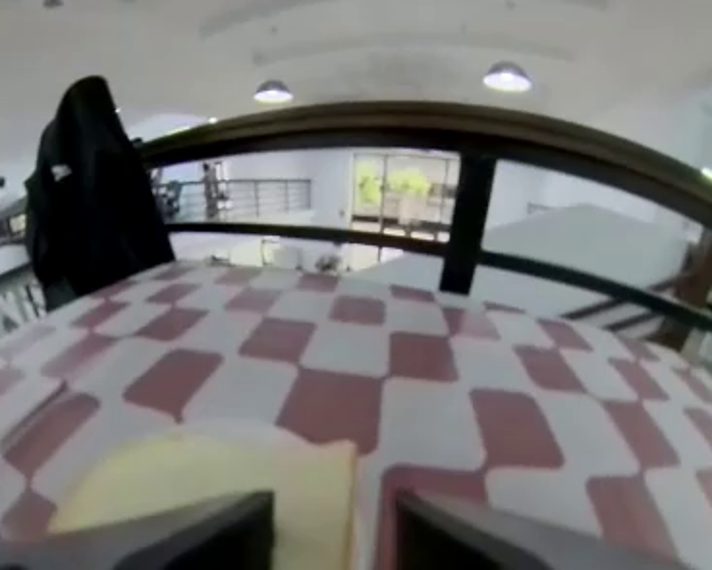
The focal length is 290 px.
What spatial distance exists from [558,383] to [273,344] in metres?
0.279

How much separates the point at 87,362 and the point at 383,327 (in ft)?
1.024

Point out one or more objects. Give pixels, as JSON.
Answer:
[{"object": "bread", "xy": [313, 547]}]

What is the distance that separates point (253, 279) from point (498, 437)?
39.3 cm

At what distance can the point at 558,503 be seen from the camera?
12.4 cm

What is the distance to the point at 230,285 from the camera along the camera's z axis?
0.417 metres

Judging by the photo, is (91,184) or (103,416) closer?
(103,416)

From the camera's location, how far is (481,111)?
0.420 meters

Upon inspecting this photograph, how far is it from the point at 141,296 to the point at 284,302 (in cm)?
22.5

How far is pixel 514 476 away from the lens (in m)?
0.144

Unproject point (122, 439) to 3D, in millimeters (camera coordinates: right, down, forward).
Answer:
(-153, 94, 135)

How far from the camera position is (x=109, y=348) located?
0.763 ft

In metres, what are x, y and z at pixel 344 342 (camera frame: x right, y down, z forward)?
(-0.011, 0.056, 0.278)

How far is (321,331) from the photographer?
0.296 m

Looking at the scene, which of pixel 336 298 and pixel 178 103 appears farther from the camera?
pixel 178 103

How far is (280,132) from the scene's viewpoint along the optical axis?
52.3 cm

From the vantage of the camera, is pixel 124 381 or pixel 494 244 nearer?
pixel 124 381

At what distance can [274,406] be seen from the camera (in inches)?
7.28
